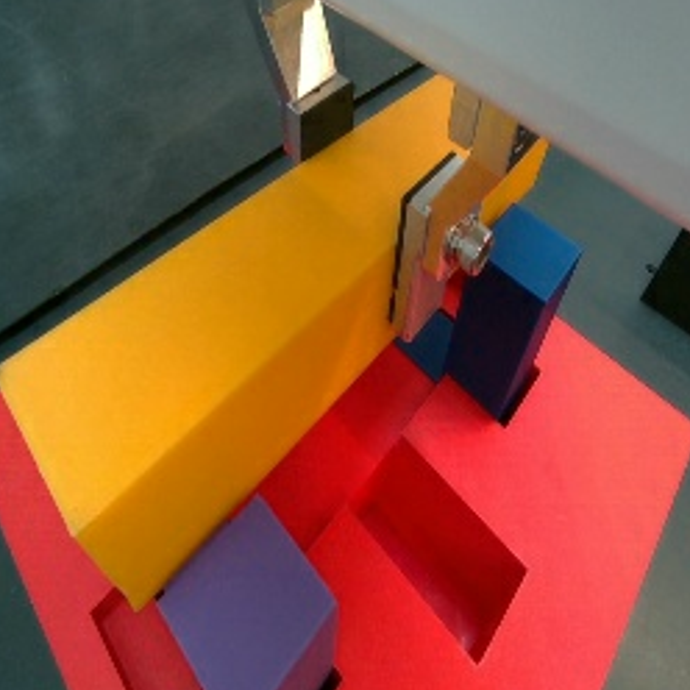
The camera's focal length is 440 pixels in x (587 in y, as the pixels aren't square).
| nearer to lens (the spot at (x=438, y=680) / the spot at (x=454, y=582)) | spot at (x=438, y=680) |
| sensor-to-spot at (x=173, y=329) distance (centimetres) | 9.7 |
| distance from camera to the spot at (x=223, y=351) (centimetres) | 9.5 |
| closer: the spot at (x=251, y=632) or the spot at (x=243, y=212) | spot at (x=251, y=632) |
| the spot at (x=376, y=568) depth estimate (centimetres) | 15.9 |
| 3D distance between the spot at (x=438, y=680) and the spot at (x=223, y=351) (centimetres) | 11.0 |
